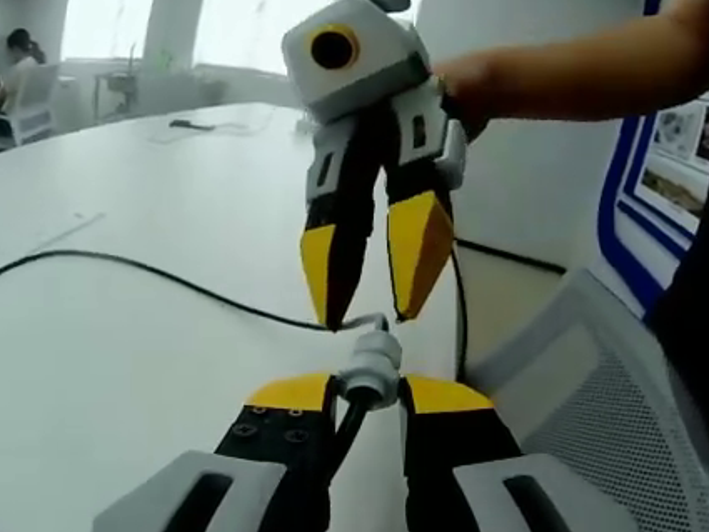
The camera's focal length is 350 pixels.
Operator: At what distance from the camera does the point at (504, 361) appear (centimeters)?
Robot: Close to 33.6 cm.
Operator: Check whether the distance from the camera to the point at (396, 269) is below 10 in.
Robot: Yes
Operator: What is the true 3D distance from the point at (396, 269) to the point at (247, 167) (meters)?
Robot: Estimated: 0.788 m.
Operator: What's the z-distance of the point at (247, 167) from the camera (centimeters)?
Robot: It's about 83.0 cm away.
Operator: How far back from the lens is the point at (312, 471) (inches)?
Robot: Close to 2.6 in.
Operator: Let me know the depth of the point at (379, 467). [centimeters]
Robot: Roughly 25.7 cm from the viewpoint.
